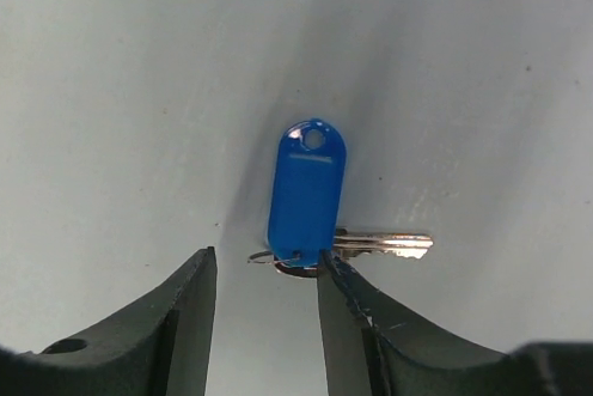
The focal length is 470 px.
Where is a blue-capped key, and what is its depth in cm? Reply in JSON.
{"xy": [310, 151], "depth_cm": 15.2}
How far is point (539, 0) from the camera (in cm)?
13.7
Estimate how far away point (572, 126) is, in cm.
14.4
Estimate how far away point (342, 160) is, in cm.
15.2
